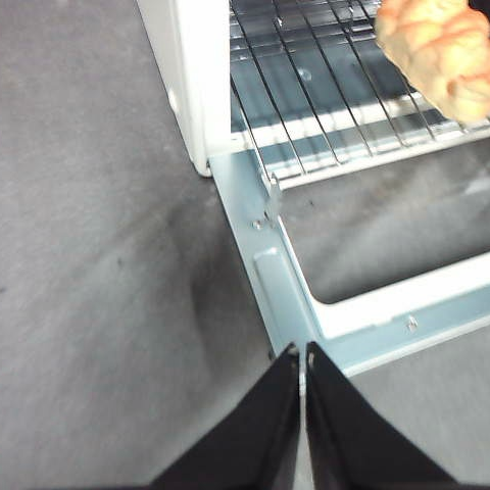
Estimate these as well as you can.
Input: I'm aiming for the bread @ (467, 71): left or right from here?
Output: Right
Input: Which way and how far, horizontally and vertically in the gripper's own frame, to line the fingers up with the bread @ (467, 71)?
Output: Right by 10 centimetres, up by 7 centimetres
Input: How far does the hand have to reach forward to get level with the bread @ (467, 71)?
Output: 19 centimetres
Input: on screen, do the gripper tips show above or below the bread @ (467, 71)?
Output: Below
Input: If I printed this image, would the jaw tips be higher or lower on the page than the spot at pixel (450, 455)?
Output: Higher
